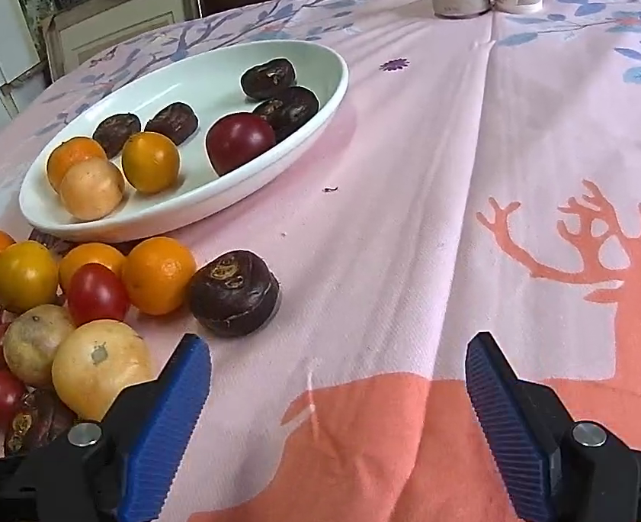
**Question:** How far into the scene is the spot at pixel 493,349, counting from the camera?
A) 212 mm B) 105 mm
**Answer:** B

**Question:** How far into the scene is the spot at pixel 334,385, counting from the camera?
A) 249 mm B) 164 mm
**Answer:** B

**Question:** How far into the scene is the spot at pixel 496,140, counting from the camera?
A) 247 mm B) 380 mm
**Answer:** A

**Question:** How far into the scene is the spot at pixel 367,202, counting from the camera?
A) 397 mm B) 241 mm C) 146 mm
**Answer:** B

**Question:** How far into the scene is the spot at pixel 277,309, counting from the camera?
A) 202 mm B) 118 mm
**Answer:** A

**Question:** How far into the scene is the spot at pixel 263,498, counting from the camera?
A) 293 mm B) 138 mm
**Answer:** B

